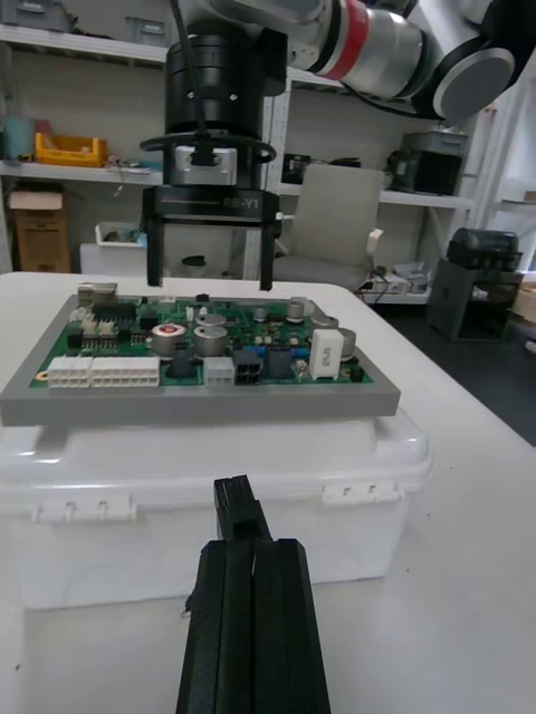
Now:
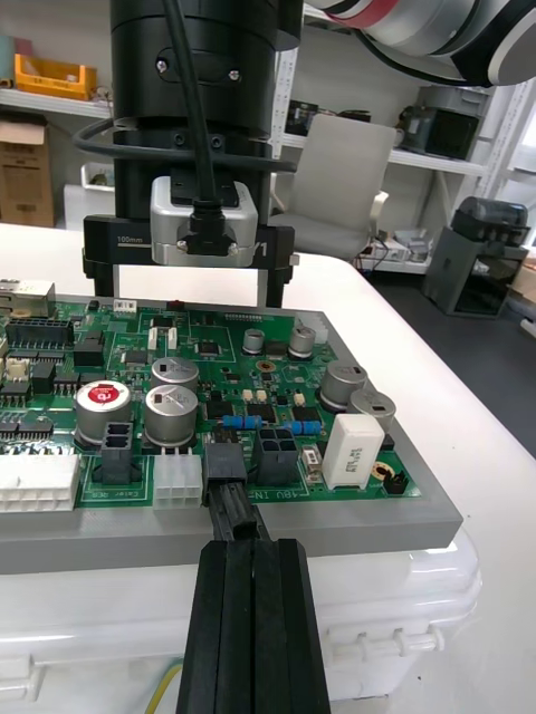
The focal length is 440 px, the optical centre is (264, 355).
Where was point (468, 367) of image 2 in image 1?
[476, 389]
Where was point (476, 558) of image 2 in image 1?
[426, 441]
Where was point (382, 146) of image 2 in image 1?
[372, 188]
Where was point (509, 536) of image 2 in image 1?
[486, 482]
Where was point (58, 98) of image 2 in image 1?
[74, 168]
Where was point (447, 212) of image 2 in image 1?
[441, 244]
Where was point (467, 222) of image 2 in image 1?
[461, 252]
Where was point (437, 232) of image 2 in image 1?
[434, 264]
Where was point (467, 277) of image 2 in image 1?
[466, 303]
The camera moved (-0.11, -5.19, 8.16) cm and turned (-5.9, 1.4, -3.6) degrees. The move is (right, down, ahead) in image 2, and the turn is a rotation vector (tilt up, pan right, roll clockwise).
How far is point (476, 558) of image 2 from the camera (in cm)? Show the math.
Match in image 1: (426, 441)
Lens distortion: small
Corrected for the turn = (426, 441) rotated by (5.9, -1.4, 3.6) degrees = (407, 404)
Shift in y = 404 − 558 = -154 px
Pixels from centre = 404 − 355 = 49 px
Depth = (focal length × move down − pixels from centre × move ahead) / shift = (440 × (-5.19) − 49 × 8.16) / (-154) = (-2283.6 − 399.84) / (-154) = -2683.44 / (-154) = 17.4 cm
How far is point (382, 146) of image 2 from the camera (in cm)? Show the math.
Match in image 1: (372, 188)
Lens distortion: small
Corrected for the turn = (372, 188) rotated by (5.9, -1.4, 3.6) degrees = (377, 142)
Shift in x = 377 − 382 = -5 px, too small to triangulate
Estimated depth ≈ 217.1 cm
